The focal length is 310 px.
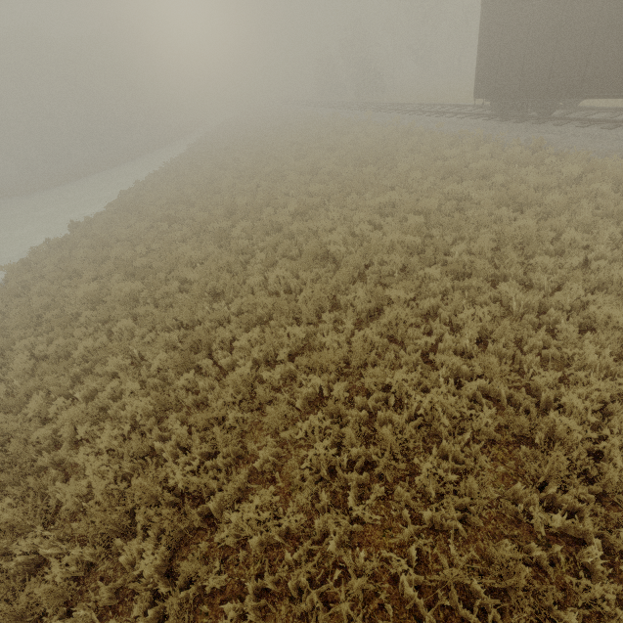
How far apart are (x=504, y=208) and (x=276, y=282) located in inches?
282

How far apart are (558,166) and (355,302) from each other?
9.66 metres

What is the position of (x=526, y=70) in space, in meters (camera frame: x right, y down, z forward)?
(8.96, -10.02, 13.03)

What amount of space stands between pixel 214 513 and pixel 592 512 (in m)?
4.93

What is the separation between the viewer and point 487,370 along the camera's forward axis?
17.3ft

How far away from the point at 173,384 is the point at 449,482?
19.0 ft

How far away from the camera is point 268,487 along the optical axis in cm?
493

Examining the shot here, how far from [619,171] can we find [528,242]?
4.50 m

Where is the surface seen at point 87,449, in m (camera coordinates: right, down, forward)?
(-4.08, 2.51, 5.71)

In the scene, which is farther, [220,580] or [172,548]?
[172,548]

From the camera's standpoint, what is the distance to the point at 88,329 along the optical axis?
903 centimetres

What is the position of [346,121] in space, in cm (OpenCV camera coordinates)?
(292, -1576, 2594)

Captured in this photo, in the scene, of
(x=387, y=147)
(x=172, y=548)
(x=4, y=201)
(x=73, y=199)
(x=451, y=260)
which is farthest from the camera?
(x=4, y=201)

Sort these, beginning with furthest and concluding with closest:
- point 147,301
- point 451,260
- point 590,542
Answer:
point 147,301 > point 451,260 > point 590,542

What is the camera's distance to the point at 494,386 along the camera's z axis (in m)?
5.16

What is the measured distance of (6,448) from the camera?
20.3 feet

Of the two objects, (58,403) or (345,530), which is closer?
(345,530)

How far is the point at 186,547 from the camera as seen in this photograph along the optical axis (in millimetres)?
4531

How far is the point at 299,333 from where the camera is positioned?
684 cm

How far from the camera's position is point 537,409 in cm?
498

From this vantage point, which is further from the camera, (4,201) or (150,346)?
(4,201)

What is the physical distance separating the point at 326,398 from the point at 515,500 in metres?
3.15
